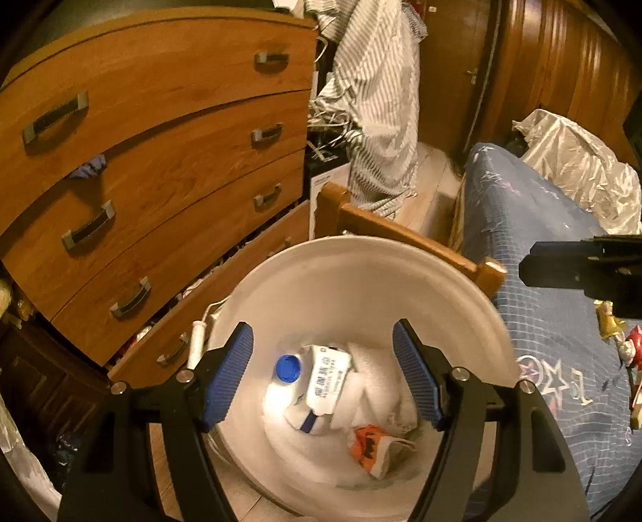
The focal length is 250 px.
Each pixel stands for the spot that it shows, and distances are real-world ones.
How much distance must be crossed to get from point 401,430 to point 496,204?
483 mm

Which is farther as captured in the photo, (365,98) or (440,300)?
(365,98)

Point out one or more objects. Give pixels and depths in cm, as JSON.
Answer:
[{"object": "dresser", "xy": [160, 160], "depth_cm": 33.2}, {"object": "blue-capped bottle", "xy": [287, 386], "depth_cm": 29.5}, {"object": "wipes packet", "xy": [328, 376], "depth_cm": 28.8}, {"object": "white bin", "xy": [362, 281], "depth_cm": 26.6}, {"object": "orange wrapper", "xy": [370, 445], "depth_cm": 22.1}]

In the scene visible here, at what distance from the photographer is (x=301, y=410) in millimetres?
267

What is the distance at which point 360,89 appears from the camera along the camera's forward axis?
87.5cm

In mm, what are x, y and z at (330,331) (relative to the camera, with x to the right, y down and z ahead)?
(12, 92, 317)

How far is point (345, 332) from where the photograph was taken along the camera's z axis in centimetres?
32.2

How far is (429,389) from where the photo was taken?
70 mm

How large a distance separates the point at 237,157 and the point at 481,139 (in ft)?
6.481

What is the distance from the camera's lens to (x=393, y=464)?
0.197 m

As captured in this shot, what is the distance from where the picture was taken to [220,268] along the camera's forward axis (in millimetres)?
595

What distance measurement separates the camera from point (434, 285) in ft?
0.767

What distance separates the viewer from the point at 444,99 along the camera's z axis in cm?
182.1

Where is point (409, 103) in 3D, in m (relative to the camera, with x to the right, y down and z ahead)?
(0.529, -0.951, 1.211)

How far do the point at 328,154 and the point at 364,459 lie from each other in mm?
863

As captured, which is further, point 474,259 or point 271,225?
point 271,225

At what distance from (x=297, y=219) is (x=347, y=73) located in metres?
0.697

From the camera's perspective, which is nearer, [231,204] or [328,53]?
[231,204]
